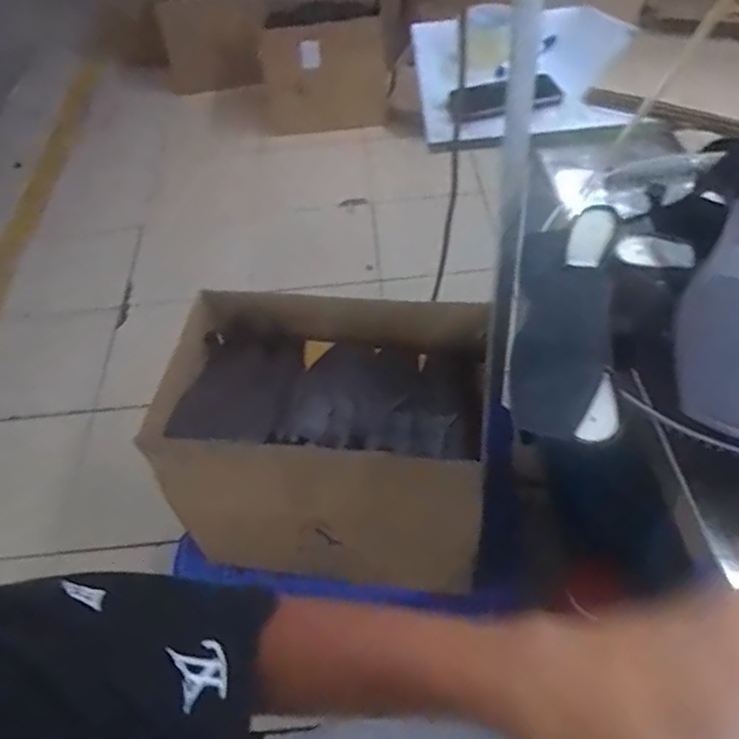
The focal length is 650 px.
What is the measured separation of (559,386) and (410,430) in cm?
36.6

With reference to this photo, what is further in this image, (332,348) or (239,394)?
(332,348)

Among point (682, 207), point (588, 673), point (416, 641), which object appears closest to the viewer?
point (588, 673)

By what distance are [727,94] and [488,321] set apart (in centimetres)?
50.2

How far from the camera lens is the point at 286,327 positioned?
103.5 centimetres

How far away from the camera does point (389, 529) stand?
1021mm

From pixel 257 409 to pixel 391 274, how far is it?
1041 millimetres

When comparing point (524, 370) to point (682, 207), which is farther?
point (682, 207)

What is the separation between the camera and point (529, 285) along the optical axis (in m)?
0.635

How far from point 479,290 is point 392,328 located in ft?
0.746

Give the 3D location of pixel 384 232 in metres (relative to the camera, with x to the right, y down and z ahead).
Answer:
(0.043, -0.395, 1.868)

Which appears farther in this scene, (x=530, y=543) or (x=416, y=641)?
(x=530, y=543)

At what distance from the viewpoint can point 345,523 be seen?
39.40 inches

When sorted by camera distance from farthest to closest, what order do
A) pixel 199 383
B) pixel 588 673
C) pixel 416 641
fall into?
pixel 199 383 → pixel 416 641 → pixel 588 673

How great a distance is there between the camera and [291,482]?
0.935 meters

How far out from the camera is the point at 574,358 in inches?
22.93

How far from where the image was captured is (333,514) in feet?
3.238

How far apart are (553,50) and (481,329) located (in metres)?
0.479

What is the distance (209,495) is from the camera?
35.84 inches

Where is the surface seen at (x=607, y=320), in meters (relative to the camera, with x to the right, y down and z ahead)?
(0.217, -0.045, 0.591)

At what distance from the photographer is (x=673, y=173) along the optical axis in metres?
0.823

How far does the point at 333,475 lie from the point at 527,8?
644 millimetres

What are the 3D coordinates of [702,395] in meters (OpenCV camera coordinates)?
(0.242, 0.019, 0.471)
